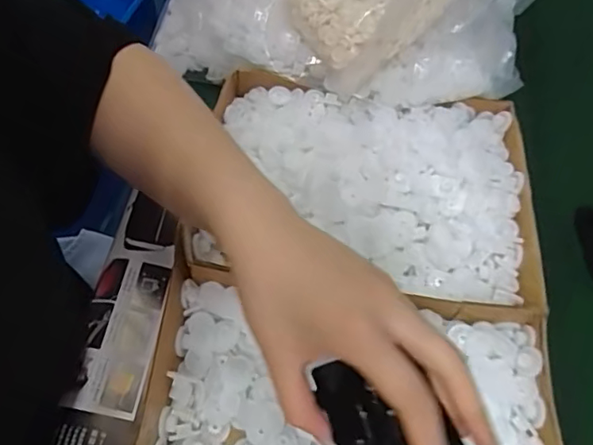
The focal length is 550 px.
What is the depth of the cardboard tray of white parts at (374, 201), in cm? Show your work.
Edge pixels: (236, 141), (524, 174)
True size ≈ 25.0 cm
Apparent size = sqrt((524 - 236)^2 + (174 - 141)^2) = 290 px
Distance = focal length * true size / apparent size = 550 * 25.0 / 290 = 47.4 cm
